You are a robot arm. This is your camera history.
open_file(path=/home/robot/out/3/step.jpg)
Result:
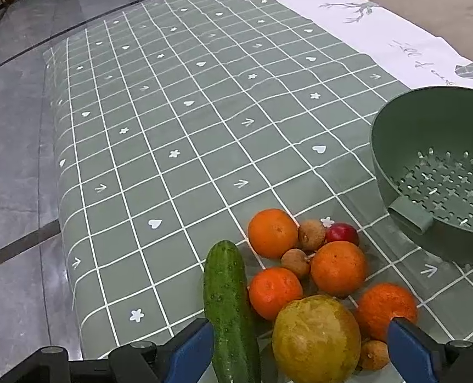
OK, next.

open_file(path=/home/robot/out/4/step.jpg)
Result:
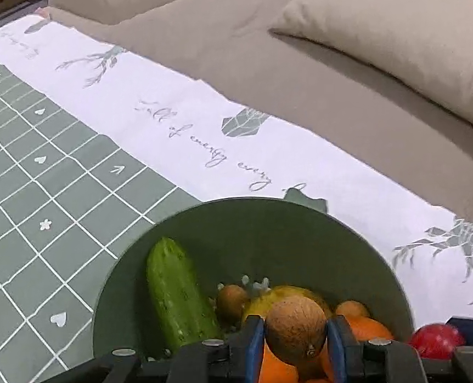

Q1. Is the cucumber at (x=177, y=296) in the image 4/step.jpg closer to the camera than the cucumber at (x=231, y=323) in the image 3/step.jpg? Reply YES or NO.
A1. YES

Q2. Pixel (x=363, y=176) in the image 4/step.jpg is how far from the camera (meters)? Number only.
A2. 0.417

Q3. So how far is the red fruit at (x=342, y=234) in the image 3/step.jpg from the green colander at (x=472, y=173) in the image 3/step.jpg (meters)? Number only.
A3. 0.179

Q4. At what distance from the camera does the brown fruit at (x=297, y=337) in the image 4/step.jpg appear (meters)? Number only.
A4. 0.136

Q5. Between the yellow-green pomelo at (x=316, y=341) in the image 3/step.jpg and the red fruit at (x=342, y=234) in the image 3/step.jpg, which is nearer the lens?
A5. yellow-green pomelo

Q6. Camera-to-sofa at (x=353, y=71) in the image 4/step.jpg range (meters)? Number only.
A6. 0.550

